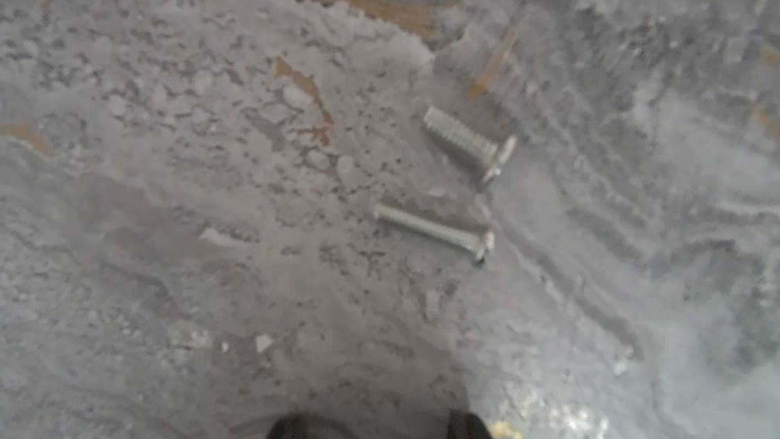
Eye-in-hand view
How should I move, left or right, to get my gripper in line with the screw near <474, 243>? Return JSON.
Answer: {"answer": "right"}
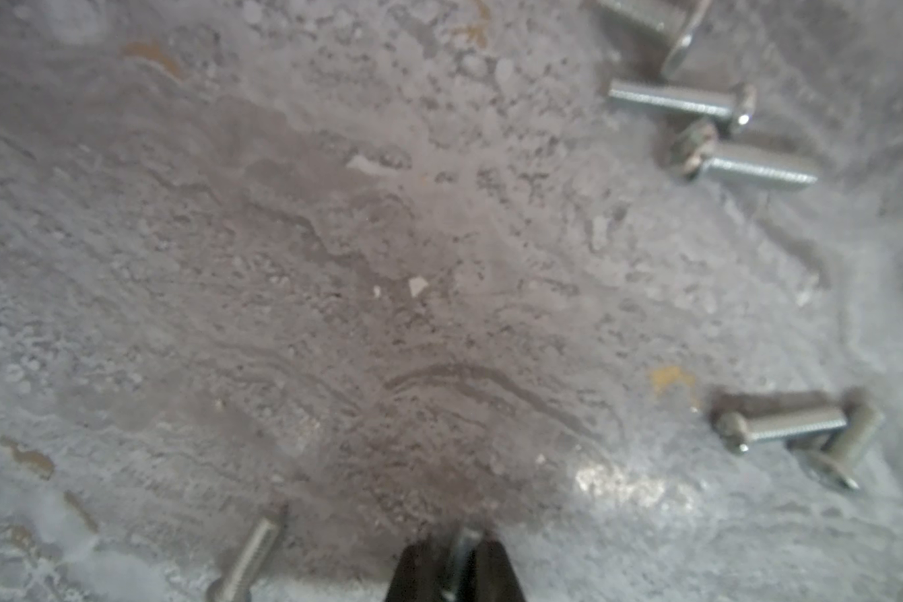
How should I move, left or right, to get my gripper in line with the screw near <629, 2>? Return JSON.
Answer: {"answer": "right"}
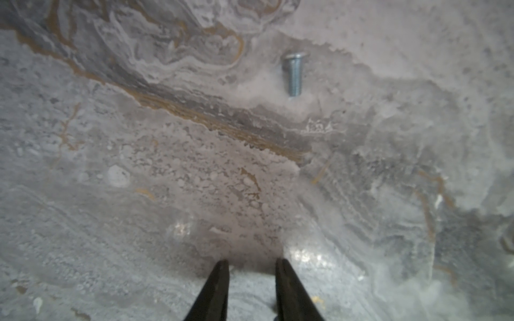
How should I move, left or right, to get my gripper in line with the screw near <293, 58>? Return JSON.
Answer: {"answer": "right"}
